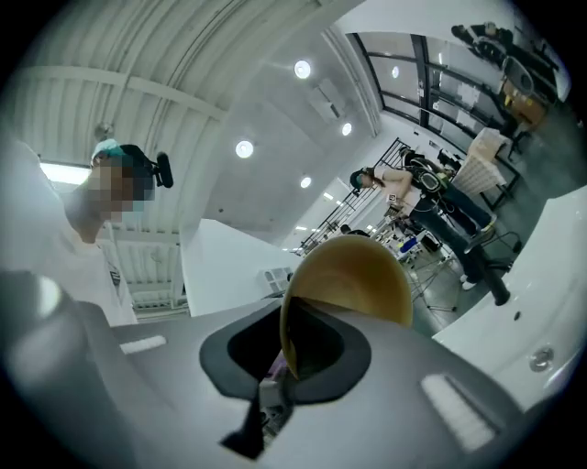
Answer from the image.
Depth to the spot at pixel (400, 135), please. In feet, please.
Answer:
about 13.8 ft
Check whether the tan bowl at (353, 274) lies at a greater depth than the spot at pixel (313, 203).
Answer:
no
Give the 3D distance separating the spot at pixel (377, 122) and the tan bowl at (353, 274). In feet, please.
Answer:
about 24.7 ft
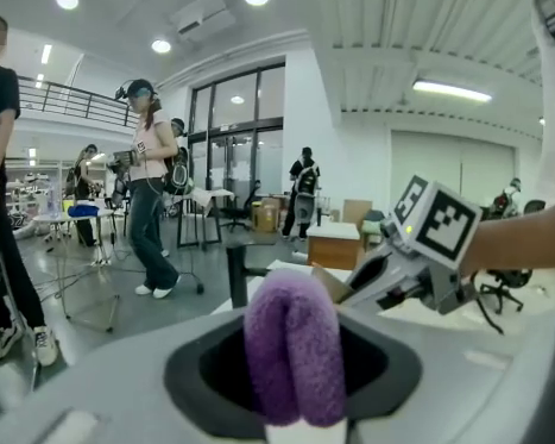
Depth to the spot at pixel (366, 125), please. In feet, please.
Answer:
about 11.1 ft
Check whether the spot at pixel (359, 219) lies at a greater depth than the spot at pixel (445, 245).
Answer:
yes
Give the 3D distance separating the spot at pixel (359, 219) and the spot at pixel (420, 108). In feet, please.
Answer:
about 9.0 ft
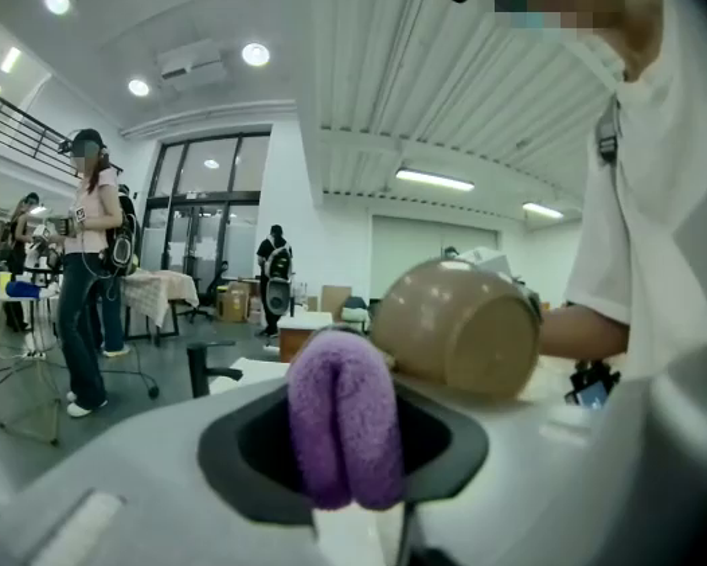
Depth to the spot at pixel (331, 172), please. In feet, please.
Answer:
about 10.4 ft
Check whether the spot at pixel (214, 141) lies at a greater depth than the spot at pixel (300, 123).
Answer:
yes
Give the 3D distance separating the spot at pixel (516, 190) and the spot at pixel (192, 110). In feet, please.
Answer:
about 24.3 ft
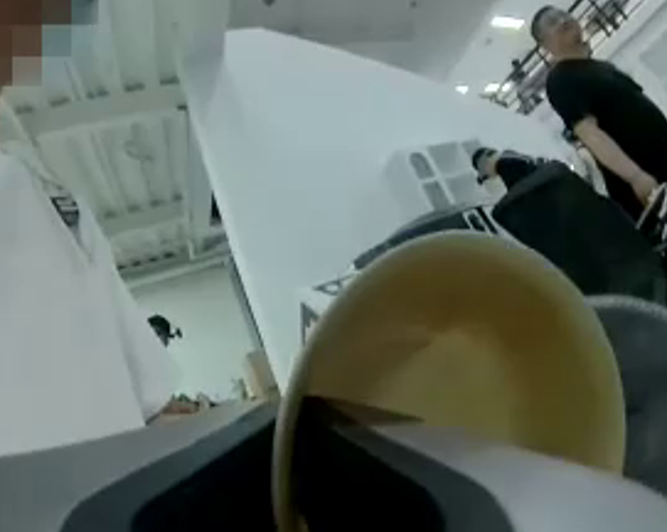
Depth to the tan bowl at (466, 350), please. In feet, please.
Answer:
about 0.5 ft
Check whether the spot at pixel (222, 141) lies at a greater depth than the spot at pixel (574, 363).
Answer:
yes
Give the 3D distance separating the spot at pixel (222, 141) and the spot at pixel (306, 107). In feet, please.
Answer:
about 5.1 ft
